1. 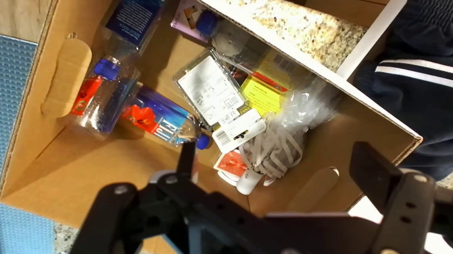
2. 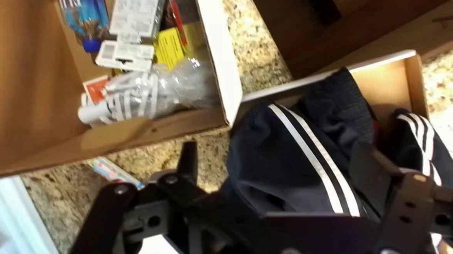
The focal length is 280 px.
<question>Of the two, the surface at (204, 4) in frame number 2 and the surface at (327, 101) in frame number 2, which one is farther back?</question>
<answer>The surface at (327, 101) in frame number 2</answer>
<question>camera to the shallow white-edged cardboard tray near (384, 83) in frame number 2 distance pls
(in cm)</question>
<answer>48.5 centimeters</answer>
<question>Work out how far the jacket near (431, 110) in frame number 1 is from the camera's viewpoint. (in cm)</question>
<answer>42.7 centimeters</answer>
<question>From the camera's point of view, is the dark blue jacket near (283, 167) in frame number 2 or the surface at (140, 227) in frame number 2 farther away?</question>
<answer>The dark blue jacket near (283, 167) in frame number 2</answer>
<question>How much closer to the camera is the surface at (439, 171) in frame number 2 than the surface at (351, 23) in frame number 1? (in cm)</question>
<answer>8.9 centimeters</answer>
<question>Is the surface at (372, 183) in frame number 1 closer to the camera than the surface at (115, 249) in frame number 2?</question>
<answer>No</answer>
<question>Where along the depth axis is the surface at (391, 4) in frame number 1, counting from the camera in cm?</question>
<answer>47.8 centimeters</answer>
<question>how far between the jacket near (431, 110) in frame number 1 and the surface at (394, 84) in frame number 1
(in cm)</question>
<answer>6.3 centimeters</answer>
